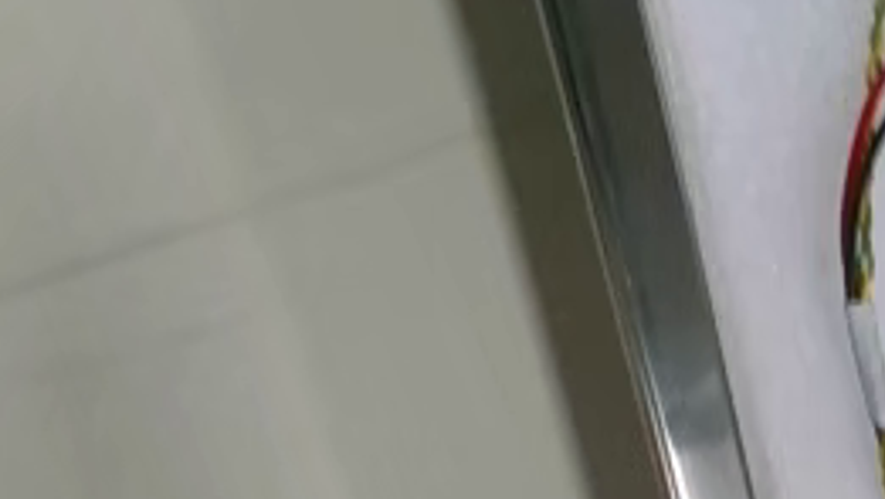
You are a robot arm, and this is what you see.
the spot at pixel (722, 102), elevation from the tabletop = 0.0cm
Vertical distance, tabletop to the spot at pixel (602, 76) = 2.0cm
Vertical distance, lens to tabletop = 18.5cm
